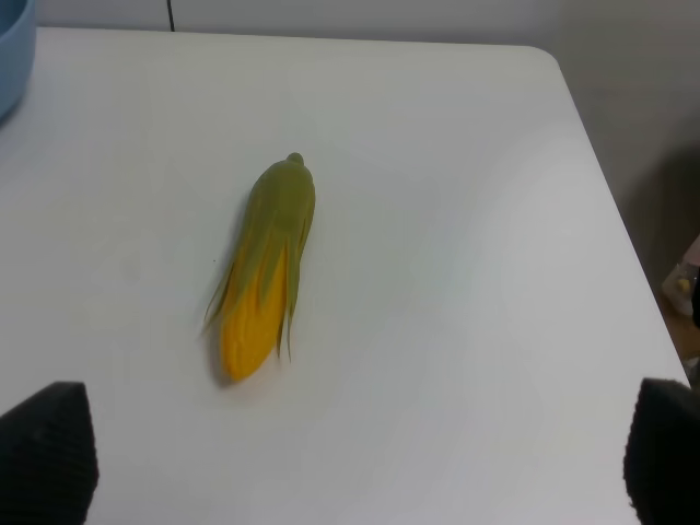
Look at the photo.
- the corn cob at [265, 275] along-axis offset from the gripper tips: 28 centimetres
